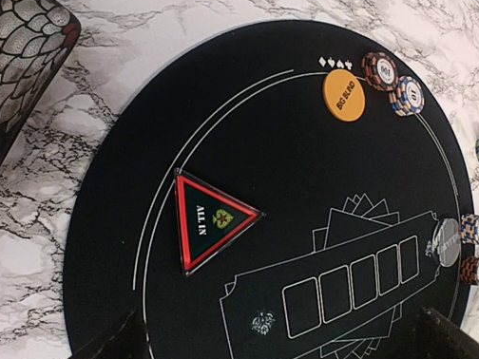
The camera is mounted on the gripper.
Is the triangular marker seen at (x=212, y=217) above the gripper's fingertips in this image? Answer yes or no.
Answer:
yes
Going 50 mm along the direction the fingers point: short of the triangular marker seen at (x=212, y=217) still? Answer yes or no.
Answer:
yes
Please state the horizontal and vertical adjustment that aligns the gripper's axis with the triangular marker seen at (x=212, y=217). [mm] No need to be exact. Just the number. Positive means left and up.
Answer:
44, -29
